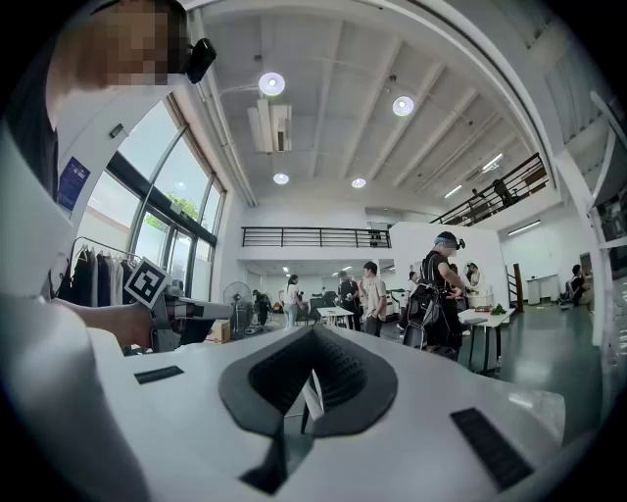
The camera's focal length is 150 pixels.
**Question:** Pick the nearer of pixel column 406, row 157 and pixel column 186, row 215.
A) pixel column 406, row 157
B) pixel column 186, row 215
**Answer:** B

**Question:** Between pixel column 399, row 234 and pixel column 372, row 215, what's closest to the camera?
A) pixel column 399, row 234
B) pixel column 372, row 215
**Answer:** A

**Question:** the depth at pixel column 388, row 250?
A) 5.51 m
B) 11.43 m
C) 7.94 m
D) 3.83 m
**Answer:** A

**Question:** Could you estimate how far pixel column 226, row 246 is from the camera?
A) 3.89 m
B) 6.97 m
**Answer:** A

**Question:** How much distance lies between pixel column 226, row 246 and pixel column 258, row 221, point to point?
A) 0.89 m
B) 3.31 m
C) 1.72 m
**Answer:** C

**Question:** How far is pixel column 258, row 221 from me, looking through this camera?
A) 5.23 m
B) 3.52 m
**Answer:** A

